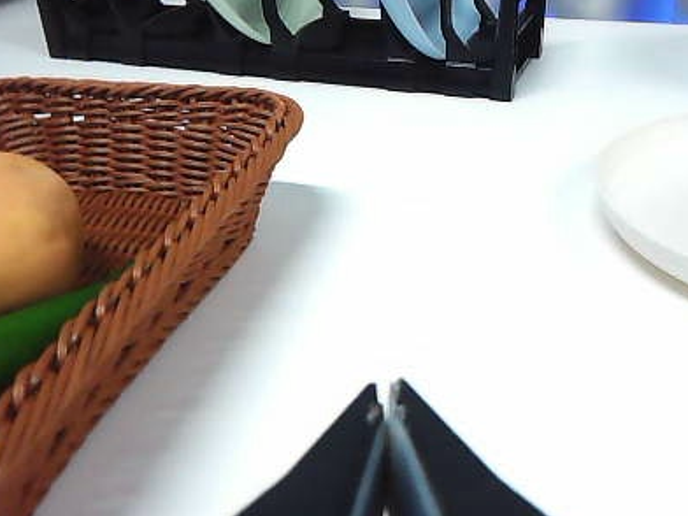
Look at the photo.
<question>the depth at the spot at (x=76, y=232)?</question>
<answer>32 cm</answer>
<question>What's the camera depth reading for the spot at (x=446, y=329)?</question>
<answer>33 cm</answer>
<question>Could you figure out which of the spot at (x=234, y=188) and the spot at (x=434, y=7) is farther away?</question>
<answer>the spot at (x=434, y=7)</answer>
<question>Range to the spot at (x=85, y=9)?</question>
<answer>69 cm</answer>
